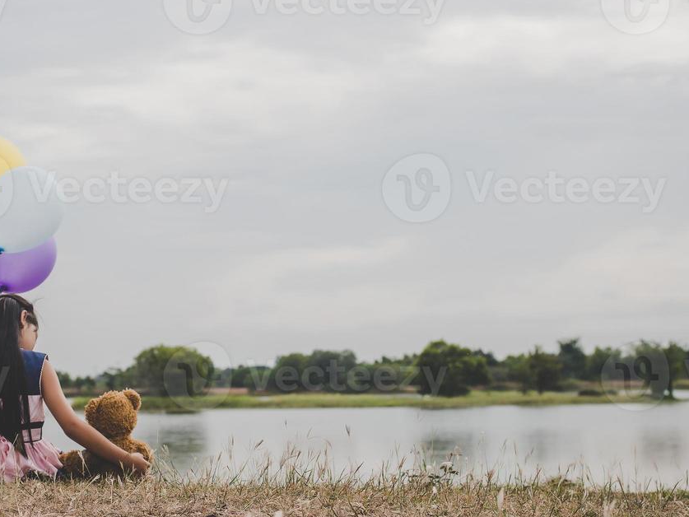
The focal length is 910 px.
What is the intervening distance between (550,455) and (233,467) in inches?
504

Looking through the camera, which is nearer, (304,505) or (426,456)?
(304,505)

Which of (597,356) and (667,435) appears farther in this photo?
(597,356)

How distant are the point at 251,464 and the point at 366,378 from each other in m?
66.4

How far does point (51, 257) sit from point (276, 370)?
167 ft

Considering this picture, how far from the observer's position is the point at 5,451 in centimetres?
639

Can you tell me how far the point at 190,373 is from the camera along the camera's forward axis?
4852cm

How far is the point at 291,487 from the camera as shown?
240 inches

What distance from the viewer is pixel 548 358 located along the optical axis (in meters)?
71.9

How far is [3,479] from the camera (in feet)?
19.9

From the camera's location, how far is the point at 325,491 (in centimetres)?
600

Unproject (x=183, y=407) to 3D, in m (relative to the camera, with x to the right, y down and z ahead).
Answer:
(-10.24, 9.52, 57.64)

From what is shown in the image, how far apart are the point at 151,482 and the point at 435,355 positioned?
2576 inches

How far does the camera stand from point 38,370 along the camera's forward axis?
6356 millimetres

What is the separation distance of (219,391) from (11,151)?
4320 cm

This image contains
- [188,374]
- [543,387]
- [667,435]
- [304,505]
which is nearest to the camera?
[304,505]

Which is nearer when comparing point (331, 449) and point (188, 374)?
point (331, 449)

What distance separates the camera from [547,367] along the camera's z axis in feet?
233

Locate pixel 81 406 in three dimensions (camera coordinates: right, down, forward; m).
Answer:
(-10.75, 6.05, 36.54)

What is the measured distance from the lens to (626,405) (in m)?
61.8

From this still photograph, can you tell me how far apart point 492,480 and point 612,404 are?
5693cm

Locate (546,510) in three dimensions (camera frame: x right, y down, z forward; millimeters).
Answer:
(1206, 1522, 5730)

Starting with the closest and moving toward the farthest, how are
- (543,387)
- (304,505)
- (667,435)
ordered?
(304,505)
(667,435)
(543,387)
